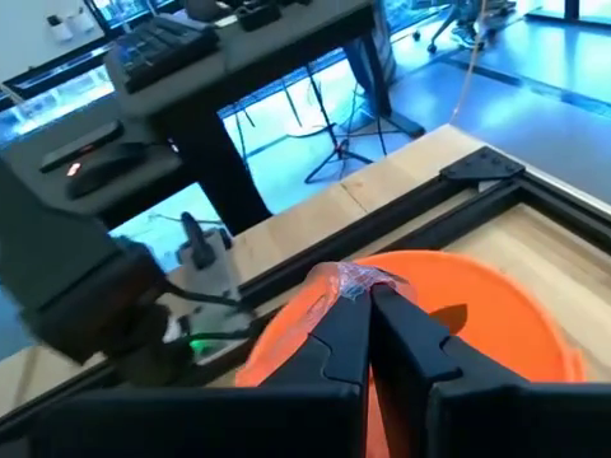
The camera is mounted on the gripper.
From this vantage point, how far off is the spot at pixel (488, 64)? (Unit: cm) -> Somewhere near 255.9 cm.
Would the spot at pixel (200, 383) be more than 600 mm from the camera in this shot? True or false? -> false
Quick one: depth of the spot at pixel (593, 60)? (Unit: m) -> I'd say 2.146 m.
